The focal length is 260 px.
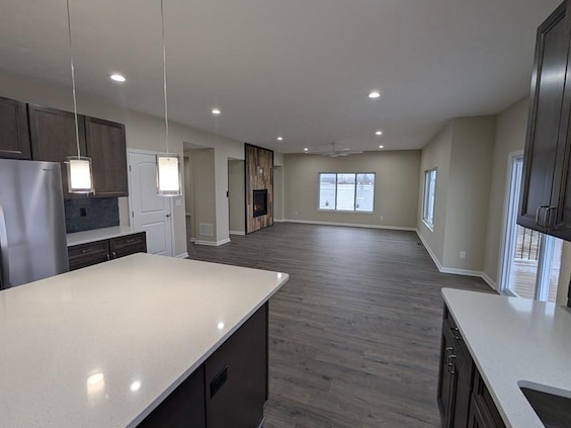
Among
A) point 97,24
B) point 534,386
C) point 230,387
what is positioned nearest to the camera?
point 534,386

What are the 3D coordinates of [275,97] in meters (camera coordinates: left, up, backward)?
(0.12, 1.54, -3.43)

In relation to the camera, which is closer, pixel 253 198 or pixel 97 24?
pixel 97 24

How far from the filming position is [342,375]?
2.19m

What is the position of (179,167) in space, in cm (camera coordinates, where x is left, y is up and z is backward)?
(68, 30, -172)

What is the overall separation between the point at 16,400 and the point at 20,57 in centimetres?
309

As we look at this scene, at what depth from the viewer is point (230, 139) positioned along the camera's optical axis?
673cm

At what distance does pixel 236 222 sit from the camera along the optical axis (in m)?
7.77

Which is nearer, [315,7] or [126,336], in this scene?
[126,336]

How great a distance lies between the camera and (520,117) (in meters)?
3.14

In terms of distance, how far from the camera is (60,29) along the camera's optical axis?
2030 millimetres

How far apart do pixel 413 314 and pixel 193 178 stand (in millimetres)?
5571

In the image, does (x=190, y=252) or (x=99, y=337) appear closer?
(x=99, y=337)

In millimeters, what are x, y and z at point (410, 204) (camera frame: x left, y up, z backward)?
(-4137, 307, -8418)

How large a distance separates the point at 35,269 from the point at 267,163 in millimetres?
6861

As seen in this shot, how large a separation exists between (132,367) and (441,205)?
5279mm

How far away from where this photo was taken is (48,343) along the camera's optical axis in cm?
109

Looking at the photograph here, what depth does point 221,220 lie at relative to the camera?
661cm

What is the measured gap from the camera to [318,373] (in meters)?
2.23

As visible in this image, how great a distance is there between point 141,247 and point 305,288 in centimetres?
238

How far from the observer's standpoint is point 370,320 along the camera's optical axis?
9.96 ft

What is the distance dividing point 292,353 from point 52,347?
1903mm

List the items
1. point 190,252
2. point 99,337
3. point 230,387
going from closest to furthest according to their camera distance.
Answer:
point 99,337 < point 230,387 < point 190,252
